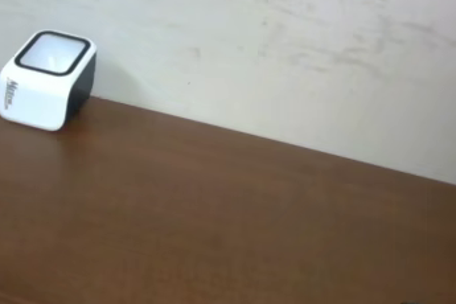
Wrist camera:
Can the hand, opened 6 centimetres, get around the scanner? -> no
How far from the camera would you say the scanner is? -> Depth: 50.8 centimetres.
